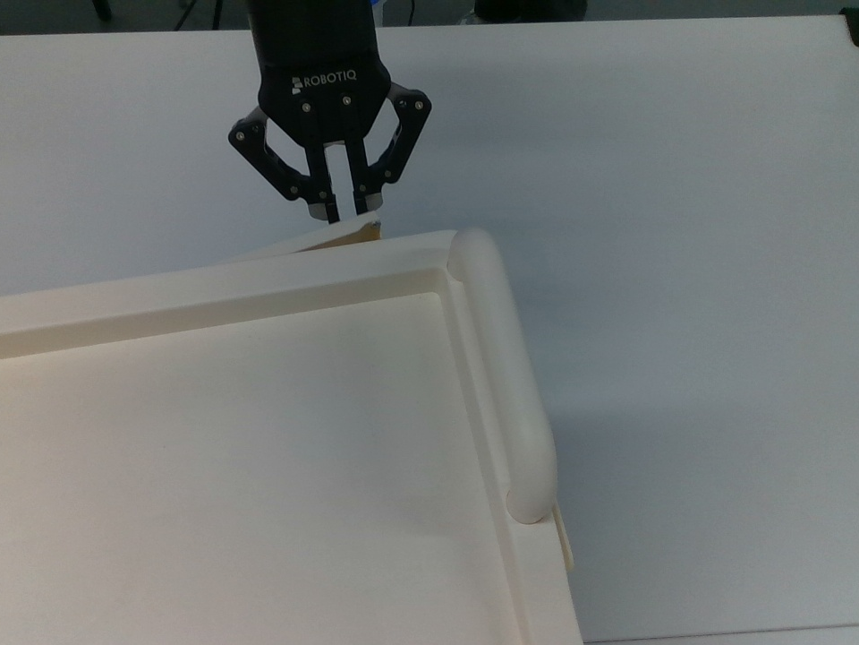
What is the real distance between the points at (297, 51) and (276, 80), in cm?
3.5
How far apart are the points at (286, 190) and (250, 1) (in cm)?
11.5
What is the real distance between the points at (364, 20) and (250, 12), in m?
0.07
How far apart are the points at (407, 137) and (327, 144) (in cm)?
5.2
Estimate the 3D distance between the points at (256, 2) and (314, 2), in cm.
3.6
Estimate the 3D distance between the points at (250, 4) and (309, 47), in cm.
4.7
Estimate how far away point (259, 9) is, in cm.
46.1
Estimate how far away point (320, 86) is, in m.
0.49
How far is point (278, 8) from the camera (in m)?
0.45
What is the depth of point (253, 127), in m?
0.51
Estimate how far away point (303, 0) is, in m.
0.45
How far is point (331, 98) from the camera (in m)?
0.50
